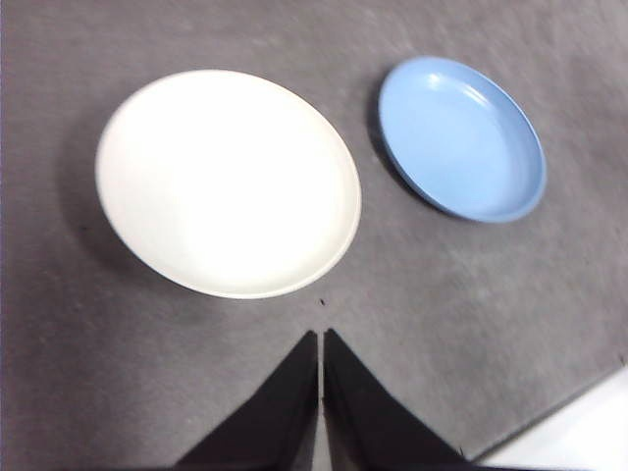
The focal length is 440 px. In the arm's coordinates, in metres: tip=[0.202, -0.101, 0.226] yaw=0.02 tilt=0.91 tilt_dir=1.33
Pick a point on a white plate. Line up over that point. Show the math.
White plate: pixel (227, 183)
Going straight down, the gripper lands at: (225, 428)
Gap right in the picture: about -0.018 m
Gap up in the picture: about 0.184 m
Picture right, in the arm's axes = (cos(yaw), sin(yaw)) = (cos(0.02), sin(0.02)) = (1.000, 0.020)
Picture up, in the arm's axes = (-sin(yaw), cos(yaw)) = (-0.020, 1.000)
Move = gap right * picture right + gap up * picture up = -0.018 * (1.000, 0.020) + 0.184 * (-0.020, 1.000) = (-0.022, 0.184) m
Goal = tip + move = (0.202, -0.101) + (-0.022, 0.184) = (0.180, 0.083) m
Distance to move = sqrt((-0.022)^2 + 0.184^2) = 0.185 m
Lined up to begin with (within 0.02 m)? 0.185 >= 0.02, so no
